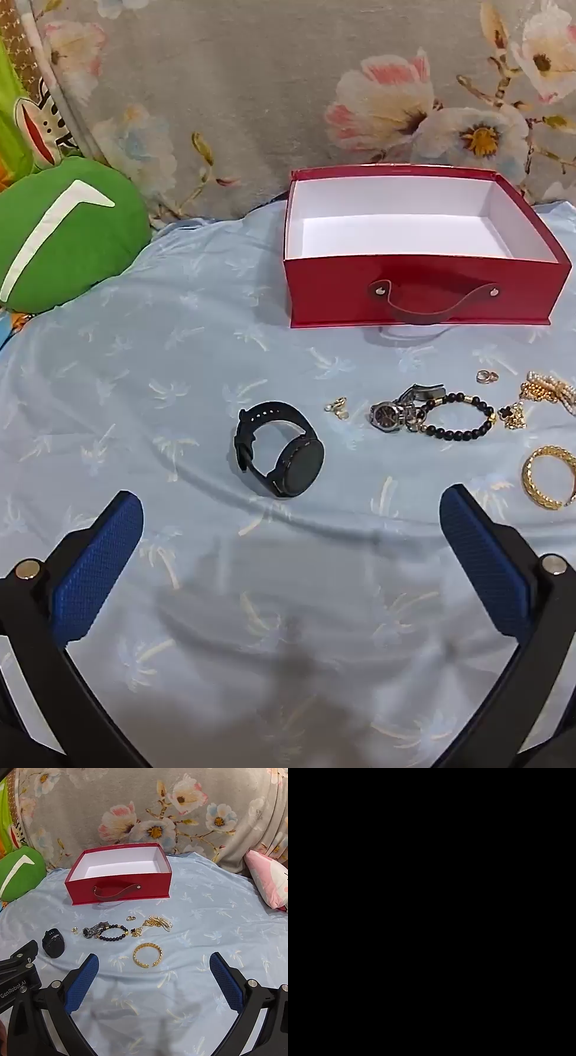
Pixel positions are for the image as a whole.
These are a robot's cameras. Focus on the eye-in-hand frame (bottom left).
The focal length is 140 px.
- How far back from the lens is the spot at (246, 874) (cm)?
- 59.7 cm
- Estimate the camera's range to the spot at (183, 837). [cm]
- 56.6 cm
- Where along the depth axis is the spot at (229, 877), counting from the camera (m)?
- 0.537 m
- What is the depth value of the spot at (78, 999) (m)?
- 0.069 m
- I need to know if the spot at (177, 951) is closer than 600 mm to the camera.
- Yep
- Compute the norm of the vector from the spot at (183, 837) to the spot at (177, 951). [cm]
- 53.9 cm
